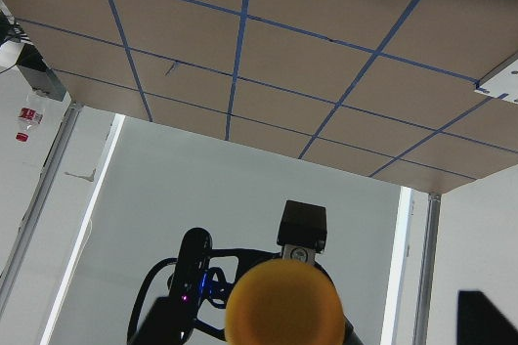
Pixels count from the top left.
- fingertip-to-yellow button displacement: 11 mm to the left, 2 mm down and 1 mm forward
